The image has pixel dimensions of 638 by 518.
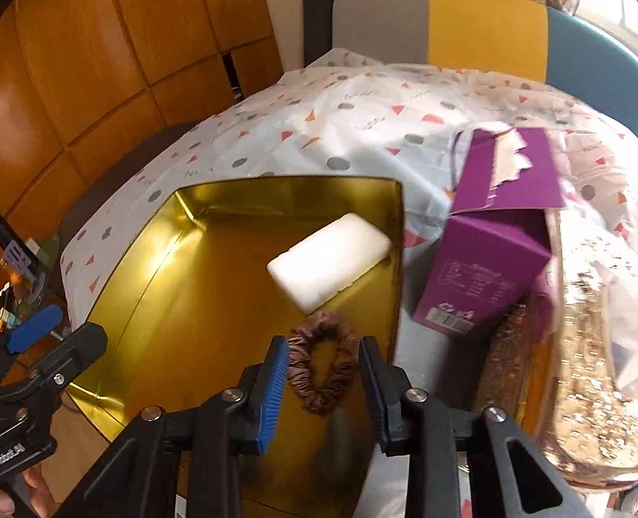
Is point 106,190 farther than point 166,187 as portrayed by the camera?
Yes

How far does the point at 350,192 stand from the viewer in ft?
0.850

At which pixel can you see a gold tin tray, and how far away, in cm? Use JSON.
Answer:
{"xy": [160, 271], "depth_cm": 29.1}

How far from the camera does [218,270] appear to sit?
27.4cm

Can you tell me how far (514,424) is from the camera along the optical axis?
5.2cm

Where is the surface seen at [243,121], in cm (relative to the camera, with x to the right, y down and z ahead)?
(-16.5, -30.2, 52.6)

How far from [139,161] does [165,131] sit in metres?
0.206

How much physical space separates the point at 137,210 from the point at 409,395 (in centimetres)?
51.3

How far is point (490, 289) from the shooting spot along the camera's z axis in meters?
0.130

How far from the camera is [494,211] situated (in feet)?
0.351

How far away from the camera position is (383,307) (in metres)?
0.211

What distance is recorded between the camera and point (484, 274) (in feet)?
0.411

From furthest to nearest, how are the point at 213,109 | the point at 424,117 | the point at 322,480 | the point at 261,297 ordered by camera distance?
the point at 213,109, the point at 424,117, the point at 261,297, the point at 322,480

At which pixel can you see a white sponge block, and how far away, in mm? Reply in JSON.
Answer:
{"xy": [329, 258], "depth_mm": 225}

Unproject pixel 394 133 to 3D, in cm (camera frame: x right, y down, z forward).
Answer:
(11.6, -19.7, 38.2)

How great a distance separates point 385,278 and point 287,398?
0.411 feet

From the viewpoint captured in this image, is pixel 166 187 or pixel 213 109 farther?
pixel 213 109

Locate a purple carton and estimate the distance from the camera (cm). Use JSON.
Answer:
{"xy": [484, 266], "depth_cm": 12.2}

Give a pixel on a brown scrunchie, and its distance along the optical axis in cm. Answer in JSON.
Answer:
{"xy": [322, 362], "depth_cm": 18.9}

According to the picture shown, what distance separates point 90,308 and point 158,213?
0.179 metres

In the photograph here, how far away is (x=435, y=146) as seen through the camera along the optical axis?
1.168ft
